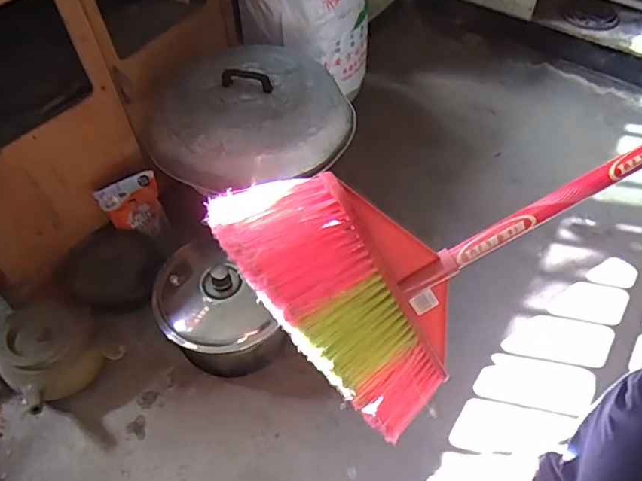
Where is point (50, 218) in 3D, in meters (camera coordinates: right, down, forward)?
(-0.559, -0.045, 1.085)

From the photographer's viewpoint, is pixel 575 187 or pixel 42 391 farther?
pixel 42 391

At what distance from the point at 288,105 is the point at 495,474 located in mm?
763

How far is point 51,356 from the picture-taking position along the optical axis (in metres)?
0.939

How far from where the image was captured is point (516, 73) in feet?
5.307

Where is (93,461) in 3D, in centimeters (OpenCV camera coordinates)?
(-42.1, 40.8, 96.6)

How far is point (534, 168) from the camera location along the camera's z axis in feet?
4.631

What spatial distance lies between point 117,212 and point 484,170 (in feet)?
3.111

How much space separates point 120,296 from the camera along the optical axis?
3.503ft

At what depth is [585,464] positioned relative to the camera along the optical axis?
29.73 inches

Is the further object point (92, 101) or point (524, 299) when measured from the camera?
point (524, 299)

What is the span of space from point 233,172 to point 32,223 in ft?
1.464

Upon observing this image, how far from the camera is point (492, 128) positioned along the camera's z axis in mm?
1537

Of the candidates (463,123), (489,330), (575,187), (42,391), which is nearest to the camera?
(575,187)

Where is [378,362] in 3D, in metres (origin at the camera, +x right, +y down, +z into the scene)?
(0.058, 0.122, 0.519)

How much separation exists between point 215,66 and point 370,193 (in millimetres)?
520

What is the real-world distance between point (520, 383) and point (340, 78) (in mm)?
829

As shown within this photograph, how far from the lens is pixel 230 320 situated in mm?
1072

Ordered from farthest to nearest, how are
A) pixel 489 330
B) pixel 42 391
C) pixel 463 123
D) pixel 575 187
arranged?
pixel 463 123
pixel 489 330
pixel 42 391
pixel 575 187

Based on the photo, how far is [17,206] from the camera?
1023 mm

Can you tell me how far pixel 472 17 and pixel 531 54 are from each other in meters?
0.232

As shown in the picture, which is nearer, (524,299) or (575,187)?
(575,187)

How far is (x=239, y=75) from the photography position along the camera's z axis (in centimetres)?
104.8
